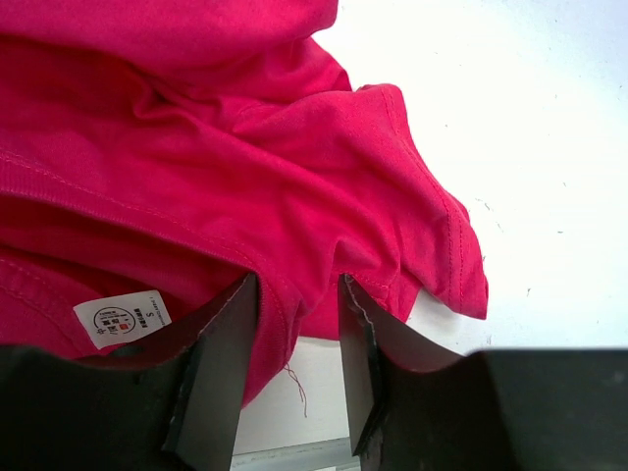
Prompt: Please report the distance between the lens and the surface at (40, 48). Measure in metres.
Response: 0.132 metres from the camera.

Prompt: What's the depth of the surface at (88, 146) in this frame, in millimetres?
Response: I'd estimate 148 millimetres.

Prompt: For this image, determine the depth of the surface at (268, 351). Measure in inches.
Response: 6.4 inches.

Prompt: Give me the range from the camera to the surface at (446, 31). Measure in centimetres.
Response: Somewhere near 24.1 centimetres.

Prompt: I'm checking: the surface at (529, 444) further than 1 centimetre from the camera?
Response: yes

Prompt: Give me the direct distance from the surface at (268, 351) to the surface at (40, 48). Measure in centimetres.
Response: Around 14.0 centimetres, point to point.

